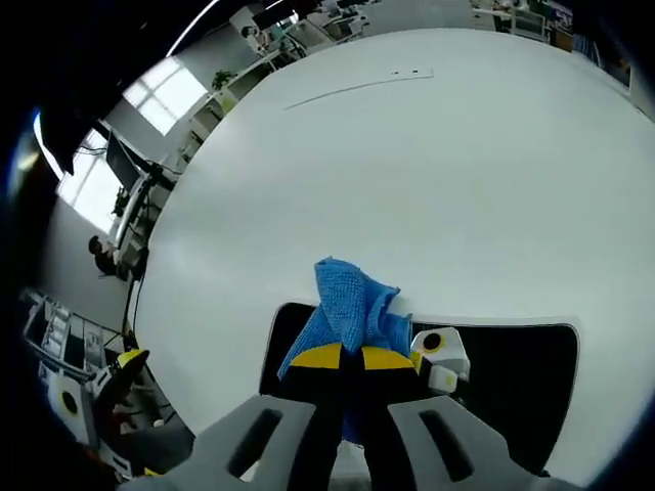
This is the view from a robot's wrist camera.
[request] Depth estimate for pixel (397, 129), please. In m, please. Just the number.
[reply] 0.212
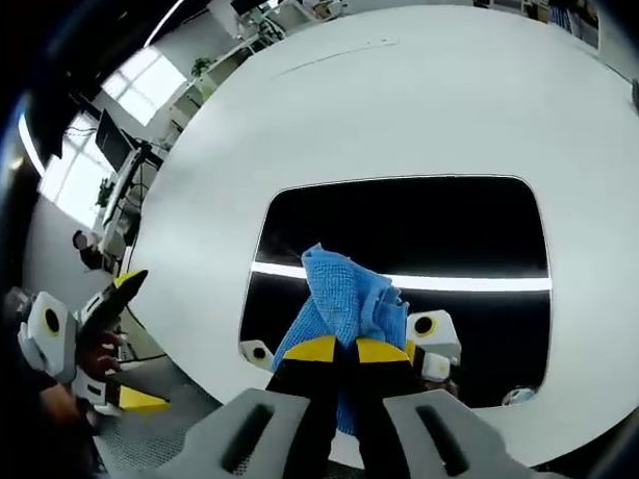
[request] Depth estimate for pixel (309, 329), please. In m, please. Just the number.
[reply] 0.117
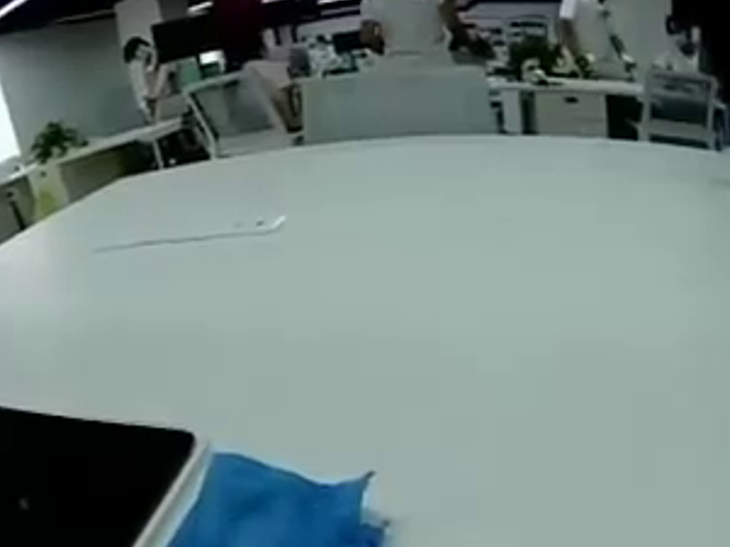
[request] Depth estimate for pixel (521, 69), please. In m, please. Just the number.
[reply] 2.829
